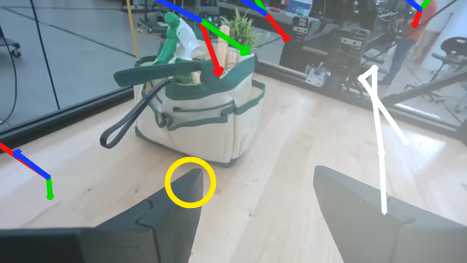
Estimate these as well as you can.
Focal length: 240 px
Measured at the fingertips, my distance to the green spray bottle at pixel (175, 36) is 9.8 inches.
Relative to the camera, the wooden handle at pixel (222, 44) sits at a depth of 14.3 inches.
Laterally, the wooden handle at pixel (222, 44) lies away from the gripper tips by 1.2 inches to the left.
